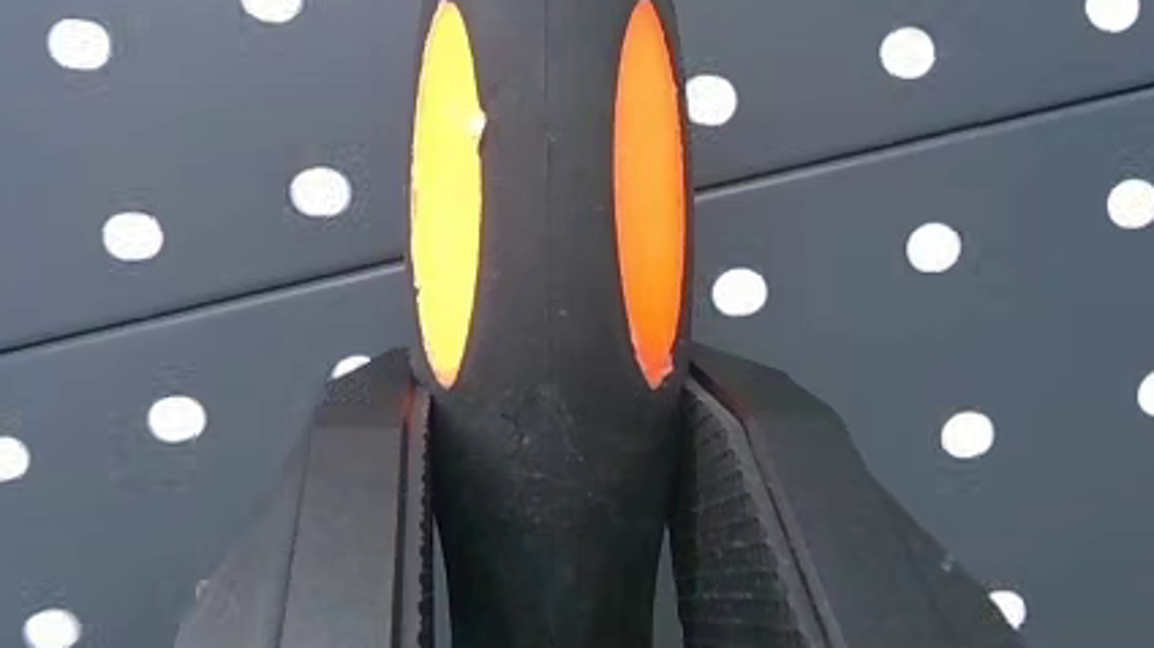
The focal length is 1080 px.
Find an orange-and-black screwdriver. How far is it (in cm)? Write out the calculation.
Position in the image: (551, 200)
Opposite edges: (425, 382), (681, 382)
Size in the image = 681 − 425 = 256 px
Real size ≈ 2.0 cm
Distance from the camera = focal length × real size ÷ size in the image = 1080 × 2.0 ÷ 256 = 8.4 cm
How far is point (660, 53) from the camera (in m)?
0.086
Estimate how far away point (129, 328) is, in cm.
14.6
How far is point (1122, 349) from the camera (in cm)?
15.1
